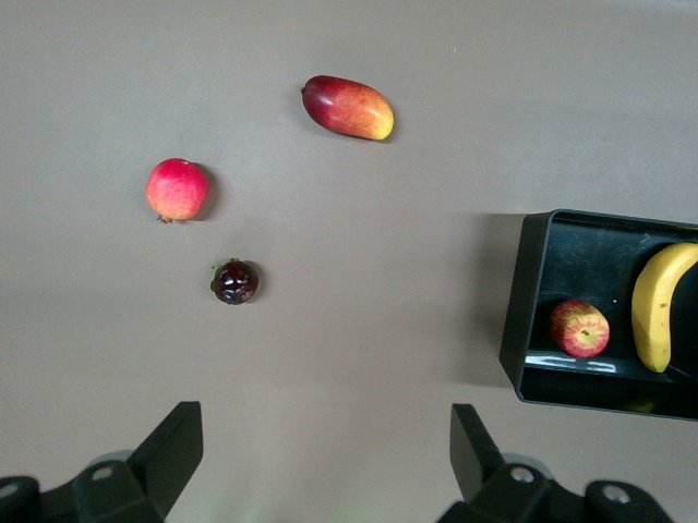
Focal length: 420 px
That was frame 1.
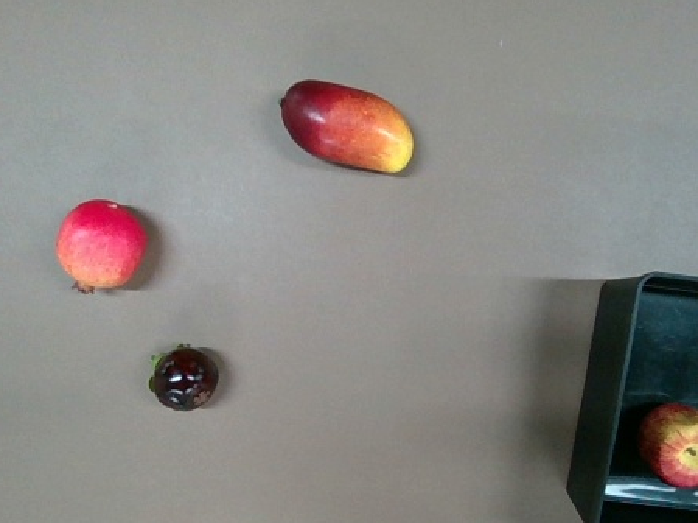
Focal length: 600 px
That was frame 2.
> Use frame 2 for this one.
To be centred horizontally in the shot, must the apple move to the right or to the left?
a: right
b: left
b
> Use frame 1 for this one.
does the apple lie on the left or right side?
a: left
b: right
b
